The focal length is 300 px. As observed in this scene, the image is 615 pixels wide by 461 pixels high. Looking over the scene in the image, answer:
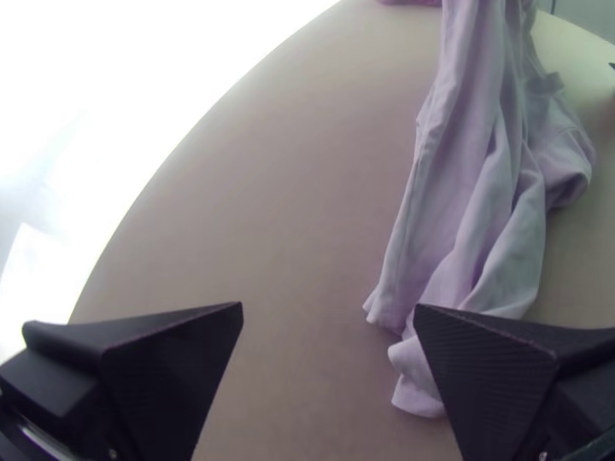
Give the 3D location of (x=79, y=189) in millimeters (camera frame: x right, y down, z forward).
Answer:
(-494, -91, 493)

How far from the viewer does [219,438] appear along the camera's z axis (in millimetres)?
243

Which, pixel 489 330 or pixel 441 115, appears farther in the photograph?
pixel 441 115

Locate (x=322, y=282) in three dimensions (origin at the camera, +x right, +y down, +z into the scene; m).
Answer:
(0.014, 0.050, 0.284)

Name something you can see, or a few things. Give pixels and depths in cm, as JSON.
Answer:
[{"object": "t-shirt", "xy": [484, 213], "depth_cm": 20.3}]

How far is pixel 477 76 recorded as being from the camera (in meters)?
0.223

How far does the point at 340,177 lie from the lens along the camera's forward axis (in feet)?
1.081

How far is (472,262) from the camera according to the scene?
19.3cm

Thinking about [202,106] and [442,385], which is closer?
[442,385]

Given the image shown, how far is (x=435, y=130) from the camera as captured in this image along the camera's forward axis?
0.771ft

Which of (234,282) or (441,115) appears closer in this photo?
(441,115)

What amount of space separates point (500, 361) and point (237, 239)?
313 mm

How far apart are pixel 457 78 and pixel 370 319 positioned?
0.784ft

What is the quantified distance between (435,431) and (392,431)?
38 millimetres

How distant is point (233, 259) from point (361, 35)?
1.499 feet

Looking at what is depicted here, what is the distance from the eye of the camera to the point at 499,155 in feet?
0.692

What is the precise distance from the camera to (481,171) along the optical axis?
0.724 ft

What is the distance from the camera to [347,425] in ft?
0.712
